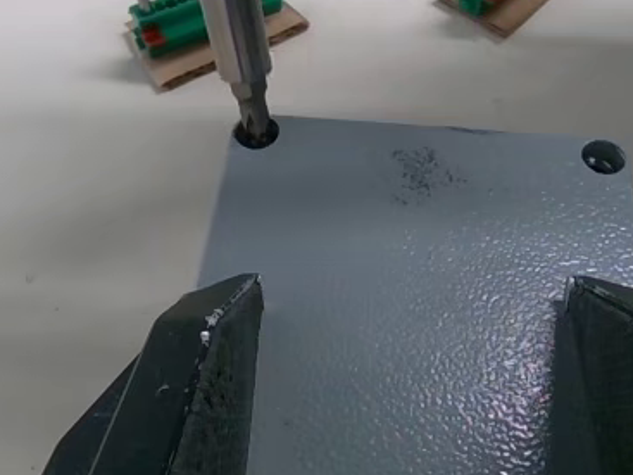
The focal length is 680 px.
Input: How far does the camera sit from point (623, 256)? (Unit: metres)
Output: 0.100 metres
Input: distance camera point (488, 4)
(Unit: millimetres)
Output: 211 millimetres
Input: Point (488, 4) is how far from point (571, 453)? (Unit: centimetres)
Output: 16.3 centimetres
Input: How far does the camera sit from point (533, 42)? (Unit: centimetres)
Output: 21.5 centimetres
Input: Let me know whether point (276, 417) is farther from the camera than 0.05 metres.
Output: yes
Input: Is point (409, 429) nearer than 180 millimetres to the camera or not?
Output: yes
